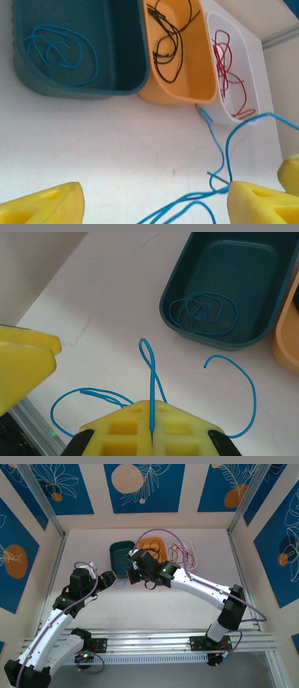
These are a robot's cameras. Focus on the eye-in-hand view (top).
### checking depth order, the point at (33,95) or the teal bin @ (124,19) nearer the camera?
Of the two, the point at (33,95) and the teal bin @ (124,19), the one nearest the camera is the point at (33,95).

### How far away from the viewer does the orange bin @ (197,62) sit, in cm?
The distance between the lens and the orange bin @ (197,62) is 46.5 centimeters.

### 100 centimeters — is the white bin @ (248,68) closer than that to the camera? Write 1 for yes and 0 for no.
1

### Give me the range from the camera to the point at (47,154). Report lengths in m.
In this image, the depth of the point at (47,154) is roughly 0.274 meters.

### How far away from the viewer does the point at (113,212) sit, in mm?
The estimated depth of the point at (113,212) from the camera is 312 millimeters.

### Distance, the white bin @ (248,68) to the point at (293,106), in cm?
The estimated distance from the point at (293,106) to the white bin @ (248,68) is 33.3 centimeters.

